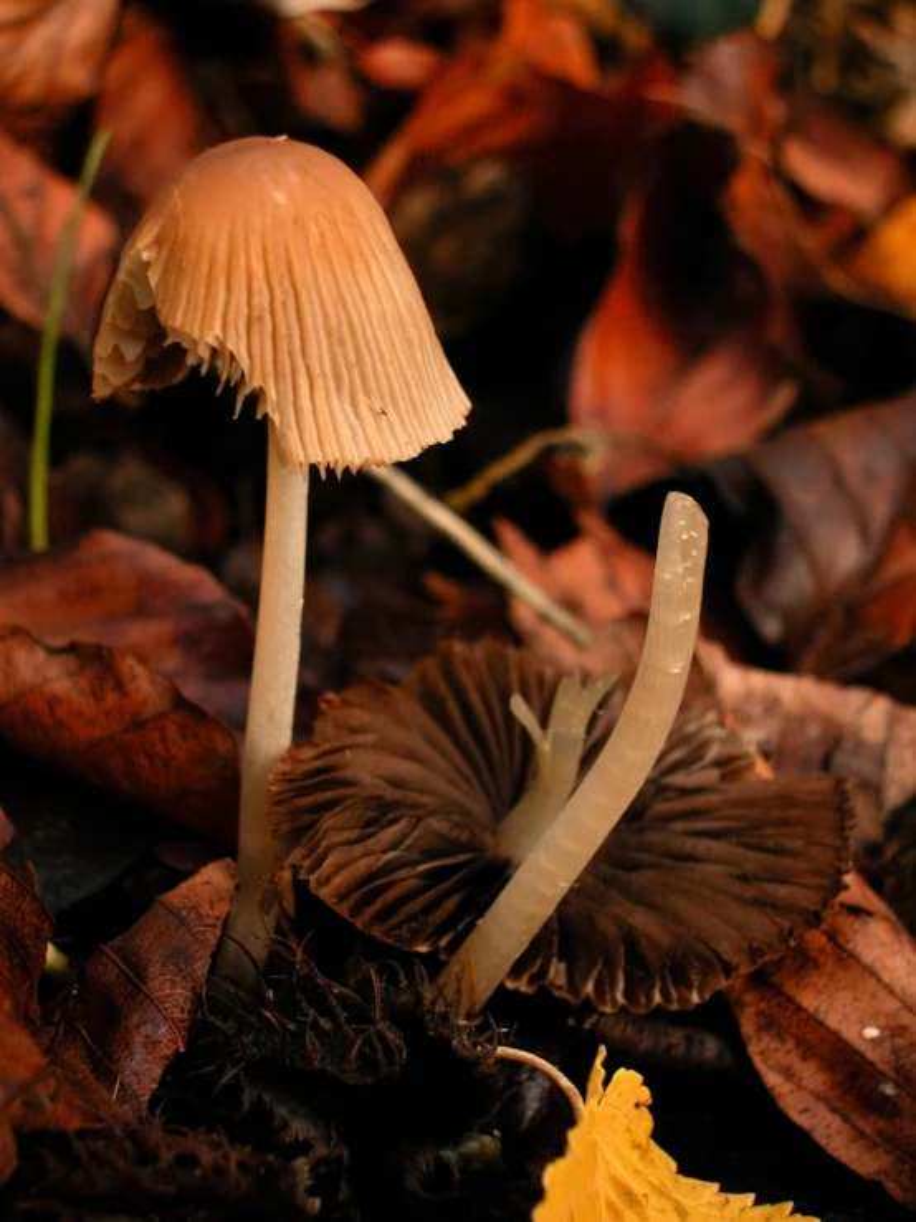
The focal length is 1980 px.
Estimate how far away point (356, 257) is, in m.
0.172
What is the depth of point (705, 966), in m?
0.188
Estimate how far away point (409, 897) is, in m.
0.189
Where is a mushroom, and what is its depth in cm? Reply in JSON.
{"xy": [311, 376], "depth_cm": 17.2}
